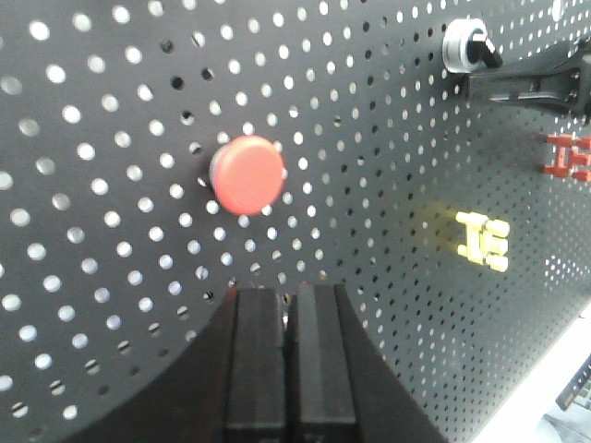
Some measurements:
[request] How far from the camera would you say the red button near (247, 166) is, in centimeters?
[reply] approximately 21.6 centimeters
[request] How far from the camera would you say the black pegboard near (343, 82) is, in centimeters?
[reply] approximately 27.4 centimeters
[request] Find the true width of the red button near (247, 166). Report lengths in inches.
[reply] approximately 1.5 inches
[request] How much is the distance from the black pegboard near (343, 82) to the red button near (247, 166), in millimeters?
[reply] approximately 97 millimeters
